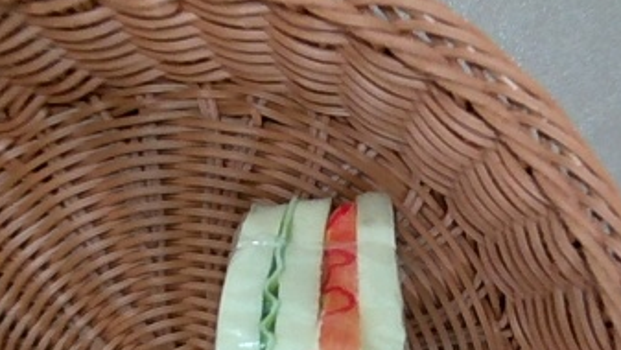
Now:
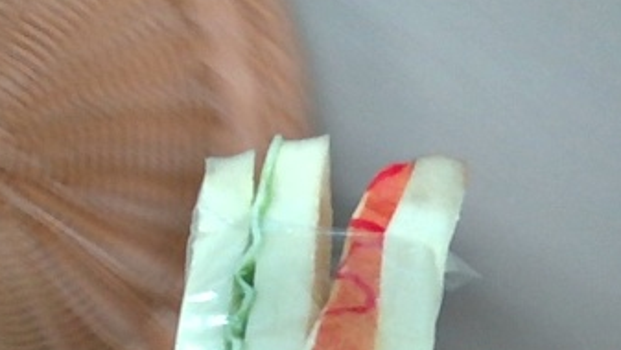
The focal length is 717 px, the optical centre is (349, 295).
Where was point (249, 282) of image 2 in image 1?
moved
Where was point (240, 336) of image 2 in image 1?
moved
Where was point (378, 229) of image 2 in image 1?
moved
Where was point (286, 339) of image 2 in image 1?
moved
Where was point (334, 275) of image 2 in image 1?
moved
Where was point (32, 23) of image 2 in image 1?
hidden
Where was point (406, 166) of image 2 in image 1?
moved
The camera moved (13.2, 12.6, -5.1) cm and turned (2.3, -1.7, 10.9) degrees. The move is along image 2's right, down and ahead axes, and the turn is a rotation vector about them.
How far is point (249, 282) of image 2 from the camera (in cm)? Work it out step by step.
Same point in image 1: it moved, so can't triangulate
Depth by eye: about 11.4 cm
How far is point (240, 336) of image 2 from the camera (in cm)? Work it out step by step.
Same point in image 1: it moved, so can't triangulate
Depth by eye: about 11.1 cm
